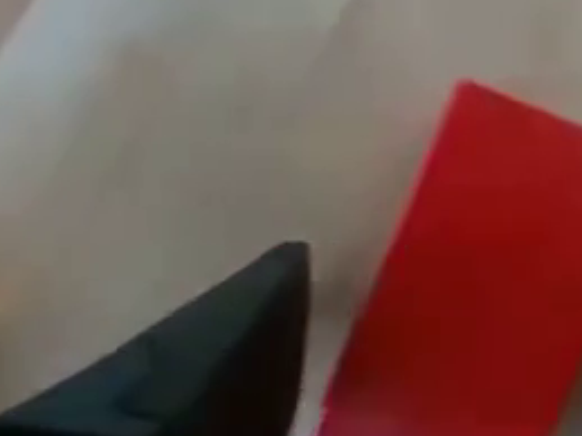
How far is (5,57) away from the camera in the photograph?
0.373 feet

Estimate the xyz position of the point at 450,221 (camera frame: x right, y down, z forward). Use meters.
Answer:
(0.019, 0.000, 0.084)

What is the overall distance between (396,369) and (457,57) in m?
0.043

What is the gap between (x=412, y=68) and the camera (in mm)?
99

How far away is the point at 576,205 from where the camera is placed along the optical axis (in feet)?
0.261

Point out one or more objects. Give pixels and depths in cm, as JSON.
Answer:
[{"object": "red bar block", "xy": [486, 313], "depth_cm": 8.4}]

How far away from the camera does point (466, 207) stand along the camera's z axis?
0.083m

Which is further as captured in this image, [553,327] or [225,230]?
[225,230]

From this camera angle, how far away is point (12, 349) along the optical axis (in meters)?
0.119

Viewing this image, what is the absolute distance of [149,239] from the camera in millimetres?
112

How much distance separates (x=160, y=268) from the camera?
11.2 centimetres

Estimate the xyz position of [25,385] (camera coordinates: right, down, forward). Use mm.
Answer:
(-39, 25, 120)

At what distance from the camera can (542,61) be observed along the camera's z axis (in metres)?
0.095

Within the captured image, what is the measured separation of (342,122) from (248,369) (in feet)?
0.132

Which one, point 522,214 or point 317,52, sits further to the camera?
point 317,52

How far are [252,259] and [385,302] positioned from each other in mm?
27
